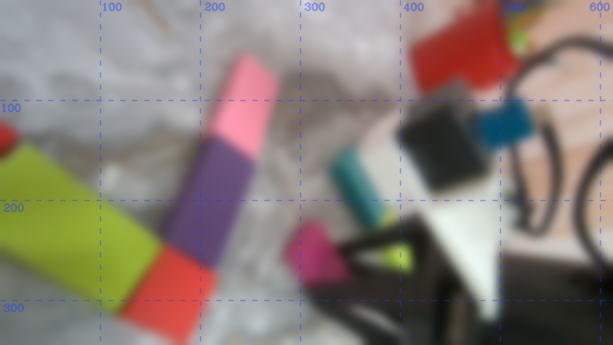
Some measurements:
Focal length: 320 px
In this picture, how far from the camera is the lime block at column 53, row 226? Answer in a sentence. From where the picture was taken, the lime block at column 53, row 226 is about 0.115 meters away.
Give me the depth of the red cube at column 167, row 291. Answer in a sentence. From the viewpoint of this photo, the red cube at column 167, row 291 is 0.137 meters away.
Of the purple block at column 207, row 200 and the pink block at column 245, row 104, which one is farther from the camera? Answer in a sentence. Between the pink block at column 245, row 104 and the purple block at column 207, row 200, the object deeper in the scene is the pink block.
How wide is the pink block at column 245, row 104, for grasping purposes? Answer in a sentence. Width-wise, the pink block at column 245, row 104 comes in at 0.032 meters.
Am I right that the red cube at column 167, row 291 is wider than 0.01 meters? Yes
